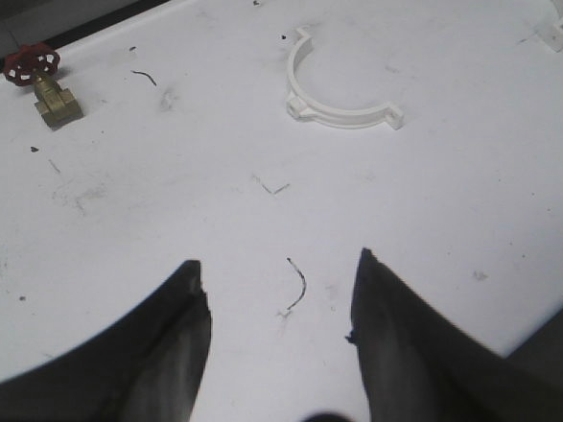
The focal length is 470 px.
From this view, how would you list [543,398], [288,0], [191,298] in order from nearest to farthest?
[543,398] < [191,298] < [288,0]

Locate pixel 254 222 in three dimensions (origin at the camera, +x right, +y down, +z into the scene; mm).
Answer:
(-22, 10, 393)

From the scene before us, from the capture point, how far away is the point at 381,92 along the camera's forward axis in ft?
1.503

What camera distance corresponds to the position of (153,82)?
1.543 ft

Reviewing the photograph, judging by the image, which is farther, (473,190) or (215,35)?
(215,35)

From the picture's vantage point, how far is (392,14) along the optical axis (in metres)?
0.512

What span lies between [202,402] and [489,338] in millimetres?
207

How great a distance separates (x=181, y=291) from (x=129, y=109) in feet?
1.281

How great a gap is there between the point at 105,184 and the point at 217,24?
221mm

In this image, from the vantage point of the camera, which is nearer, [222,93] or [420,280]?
[420,280]

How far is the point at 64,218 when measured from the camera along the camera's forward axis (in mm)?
399

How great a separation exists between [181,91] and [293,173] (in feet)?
0.484

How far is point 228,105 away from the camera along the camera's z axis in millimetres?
455

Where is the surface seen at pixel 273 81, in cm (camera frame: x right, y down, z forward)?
(-0.8, -13.1, 46.8)

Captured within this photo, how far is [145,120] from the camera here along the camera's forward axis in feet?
1.469

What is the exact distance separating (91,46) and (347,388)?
419 millimetres

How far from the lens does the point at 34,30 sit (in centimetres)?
47.7

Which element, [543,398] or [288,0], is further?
[288,0]

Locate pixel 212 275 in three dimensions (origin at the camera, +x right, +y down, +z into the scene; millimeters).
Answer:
(-54, 51, 372)

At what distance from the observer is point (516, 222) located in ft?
1.275

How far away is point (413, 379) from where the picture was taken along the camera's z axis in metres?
0.084

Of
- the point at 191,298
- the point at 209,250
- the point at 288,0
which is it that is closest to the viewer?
the point at 191,298

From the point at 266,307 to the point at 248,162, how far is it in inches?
5.26
